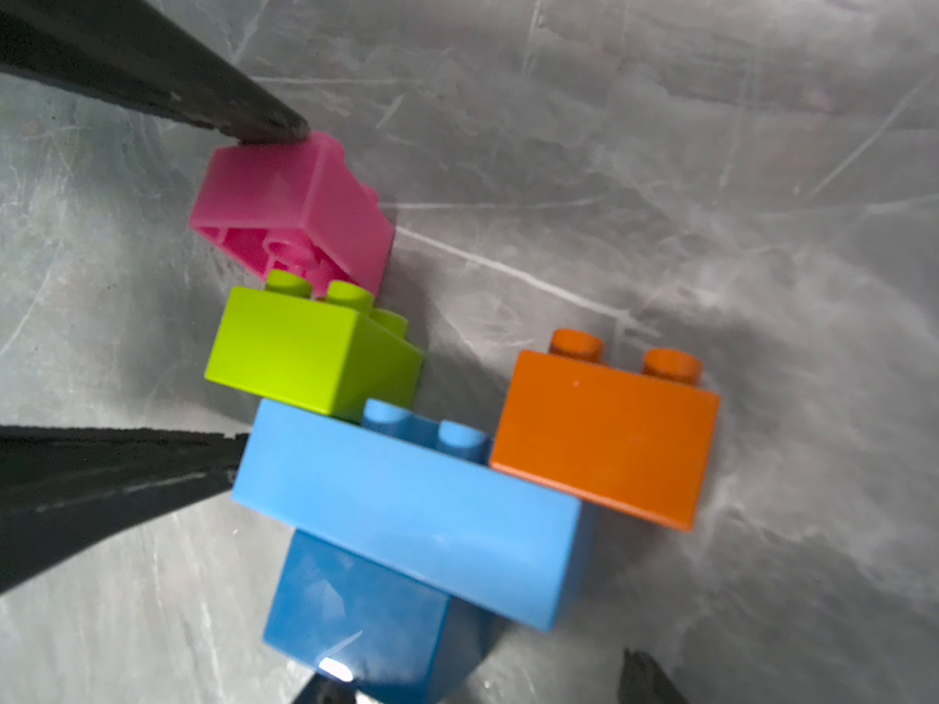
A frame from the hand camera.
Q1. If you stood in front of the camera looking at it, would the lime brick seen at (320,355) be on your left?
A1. No

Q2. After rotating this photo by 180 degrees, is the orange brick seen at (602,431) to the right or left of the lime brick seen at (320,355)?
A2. Left

